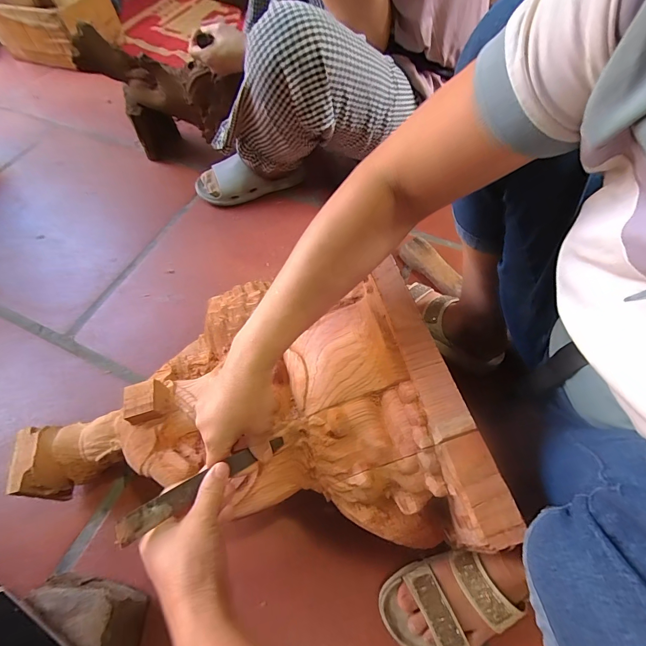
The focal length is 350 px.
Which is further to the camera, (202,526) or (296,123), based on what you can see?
(296,123)

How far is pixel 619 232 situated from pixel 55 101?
1.383 m

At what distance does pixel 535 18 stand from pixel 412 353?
262 millimetres

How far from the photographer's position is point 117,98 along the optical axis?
983 mm

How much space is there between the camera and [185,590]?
24.1 centimetres

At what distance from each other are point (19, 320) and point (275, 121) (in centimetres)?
58.4

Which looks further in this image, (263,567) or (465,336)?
(465,336)

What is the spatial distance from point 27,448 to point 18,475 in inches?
1.21

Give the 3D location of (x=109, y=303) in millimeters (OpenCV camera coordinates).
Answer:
(-407, -37, 675)

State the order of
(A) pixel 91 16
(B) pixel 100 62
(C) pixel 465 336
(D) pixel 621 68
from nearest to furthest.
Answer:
1. (D) pixel 621 68
2. (C) pixel 465 336
3. (B) pixel 100 62
4. (A) pixel 91 16

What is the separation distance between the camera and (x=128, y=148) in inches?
35.26

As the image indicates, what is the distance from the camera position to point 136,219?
2.616 feet

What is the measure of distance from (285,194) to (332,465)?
65.0 cm

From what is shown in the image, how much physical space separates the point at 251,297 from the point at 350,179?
0.776 feet

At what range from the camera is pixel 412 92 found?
0.594 meters

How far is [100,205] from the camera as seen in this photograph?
0.812 meters

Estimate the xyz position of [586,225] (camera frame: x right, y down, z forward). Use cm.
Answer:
(17.8, -6.6, 24.1)

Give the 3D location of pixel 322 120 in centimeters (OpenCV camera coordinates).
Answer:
(-0.1, -27.2, 47.9)

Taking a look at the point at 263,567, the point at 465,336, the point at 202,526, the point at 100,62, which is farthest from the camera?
the point at 100,62

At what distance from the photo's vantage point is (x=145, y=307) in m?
0.675

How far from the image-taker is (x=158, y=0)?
1323mm

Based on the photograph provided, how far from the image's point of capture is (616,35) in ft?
0.552

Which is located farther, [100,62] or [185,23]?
[185,23]
